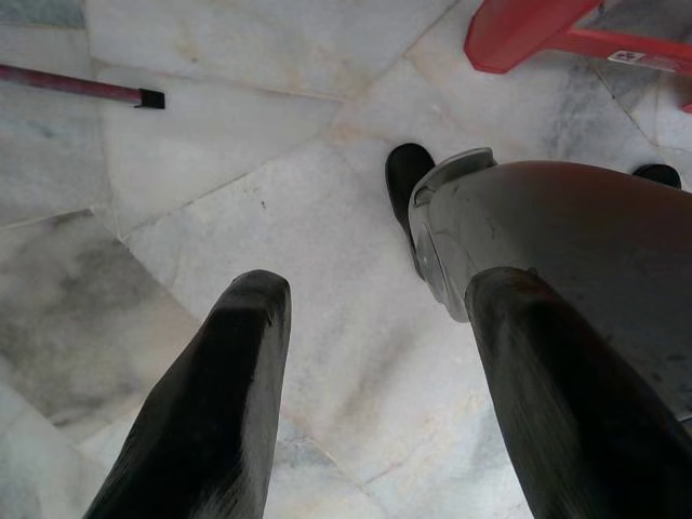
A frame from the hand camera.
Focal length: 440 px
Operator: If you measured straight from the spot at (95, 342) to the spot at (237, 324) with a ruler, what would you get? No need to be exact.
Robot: Around 70 centimeters, point to point.
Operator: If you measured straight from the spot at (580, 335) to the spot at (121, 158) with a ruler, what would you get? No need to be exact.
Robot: Around 65 centimeters, point to point.
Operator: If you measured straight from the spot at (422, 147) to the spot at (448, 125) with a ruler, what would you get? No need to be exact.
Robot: Around 4 centimeters, point to point.
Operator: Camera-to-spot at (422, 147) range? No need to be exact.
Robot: About 59 centimeters.
